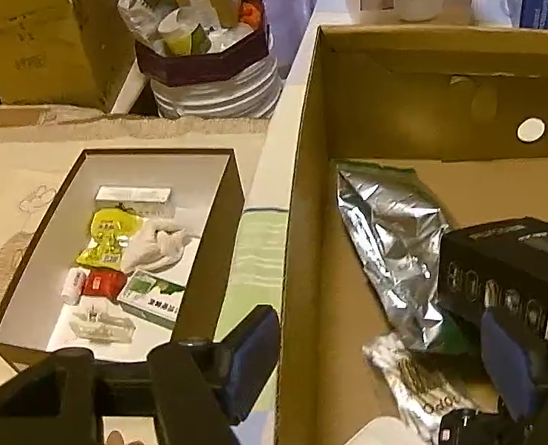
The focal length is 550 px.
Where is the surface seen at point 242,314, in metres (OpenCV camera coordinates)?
(-0.023, 0.064, 0.382)

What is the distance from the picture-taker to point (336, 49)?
0.395 metres

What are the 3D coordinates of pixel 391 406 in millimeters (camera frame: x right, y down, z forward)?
(66, 110, 311)

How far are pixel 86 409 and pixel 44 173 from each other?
98.2 centimetres

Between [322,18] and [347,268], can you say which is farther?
[322,18]

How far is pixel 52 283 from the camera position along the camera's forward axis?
720mm

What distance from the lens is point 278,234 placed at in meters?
0.424

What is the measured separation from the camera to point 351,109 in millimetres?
434

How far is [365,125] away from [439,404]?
0.240m

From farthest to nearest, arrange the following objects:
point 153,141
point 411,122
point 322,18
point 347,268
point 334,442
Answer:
point 153,141, point 322,18, point 411,122, point 347,268, point 334,442

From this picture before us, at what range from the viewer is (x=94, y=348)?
673 mm

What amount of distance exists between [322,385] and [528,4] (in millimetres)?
465

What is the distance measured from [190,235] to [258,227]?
13.68 inches

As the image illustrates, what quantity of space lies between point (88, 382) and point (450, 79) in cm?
37.8

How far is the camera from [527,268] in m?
0.247

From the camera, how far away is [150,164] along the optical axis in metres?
0.813

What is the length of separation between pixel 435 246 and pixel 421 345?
0.070 metres

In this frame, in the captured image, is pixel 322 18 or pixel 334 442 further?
pixel 322 18

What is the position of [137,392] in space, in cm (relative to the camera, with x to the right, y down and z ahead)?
(-2.5, 3.0, 9.4)

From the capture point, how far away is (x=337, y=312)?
0.369m

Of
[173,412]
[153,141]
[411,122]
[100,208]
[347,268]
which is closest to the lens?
[173,412]

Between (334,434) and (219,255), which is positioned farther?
(219,255)

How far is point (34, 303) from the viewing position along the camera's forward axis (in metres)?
0.677
